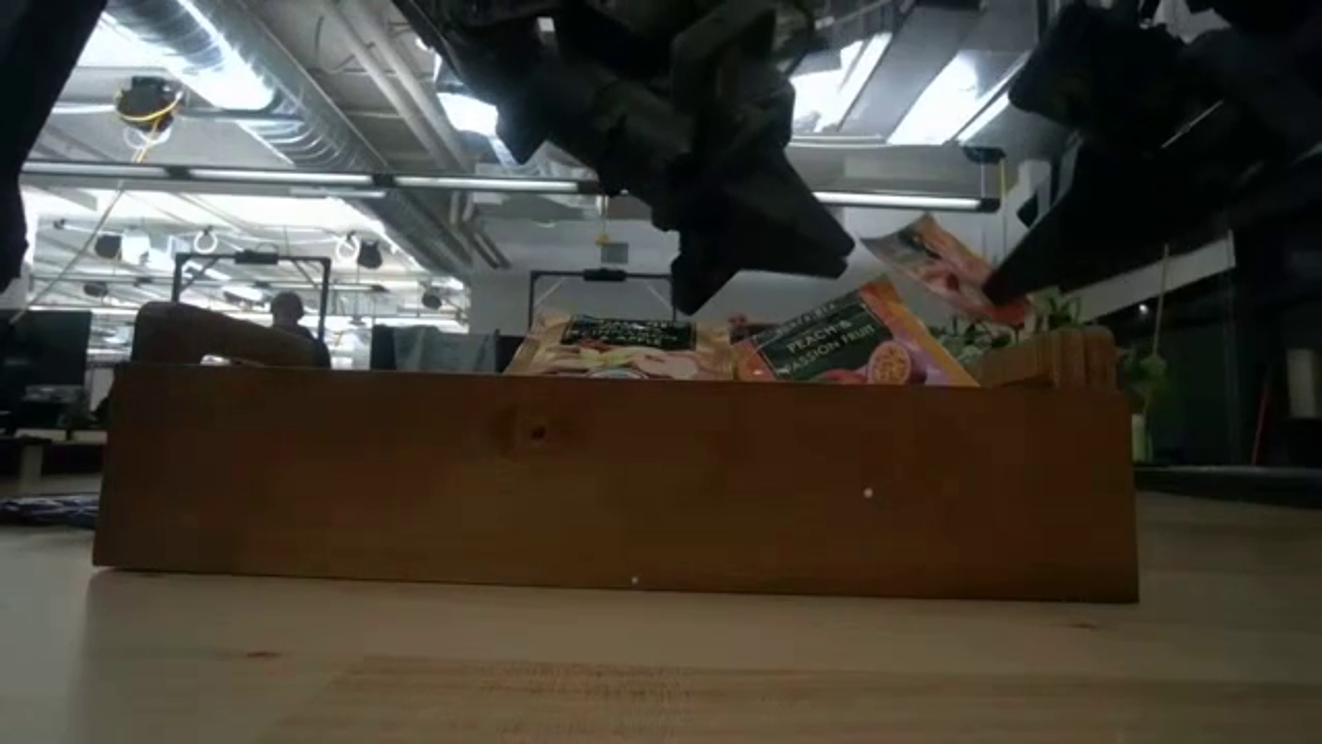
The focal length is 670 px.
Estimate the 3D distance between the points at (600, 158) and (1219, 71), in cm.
26.7
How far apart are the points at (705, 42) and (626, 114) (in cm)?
8.8
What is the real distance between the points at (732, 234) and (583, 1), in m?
0.161
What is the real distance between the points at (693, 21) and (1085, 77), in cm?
18.9
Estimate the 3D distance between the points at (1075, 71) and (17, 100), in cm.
56.8
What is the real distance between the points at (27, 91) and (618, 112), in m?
0.346
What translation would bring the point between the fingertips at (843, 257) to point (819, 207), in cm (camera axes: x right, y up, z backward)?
-1.3, 2.4, 0.4
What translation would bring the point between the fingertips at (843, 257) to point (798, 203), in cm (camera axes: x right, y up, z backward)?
-2.4, 2.6, 0.5
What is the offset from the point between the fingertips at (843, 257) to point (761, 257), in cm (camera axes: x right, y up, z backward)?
-3.9, 0.2, -1.3
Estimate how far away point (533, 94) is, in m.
0.384
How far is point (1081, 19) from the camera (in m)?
0.302
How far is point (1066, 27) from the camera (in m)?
0.312
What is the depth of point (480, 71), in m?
0.392
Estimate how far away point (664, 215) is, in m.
0.368
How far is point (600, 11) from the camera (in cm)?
38.3
